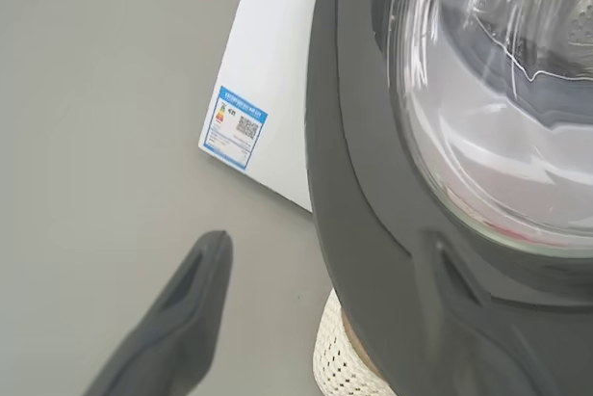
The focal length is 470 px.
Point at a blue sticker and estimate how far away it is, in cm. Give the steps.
Pixel: (234, 126)
Opposite edges: (209, 120), (257, 139)
Apparent size = sqrt((257 - 209)^2 + (139 - 120)^2) = 52 px
Real size: about 7.2 cm
Depth = focal length * real size / apparent size = 470 * 7.2 / 52 = 65.1 cm
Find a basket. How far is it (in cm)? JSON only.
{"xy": [369, 390], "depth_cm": 45.7}
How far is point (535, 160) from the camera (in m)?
0.544
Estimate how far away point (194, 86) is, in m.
0.788
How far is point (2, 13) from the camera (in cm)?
73.7
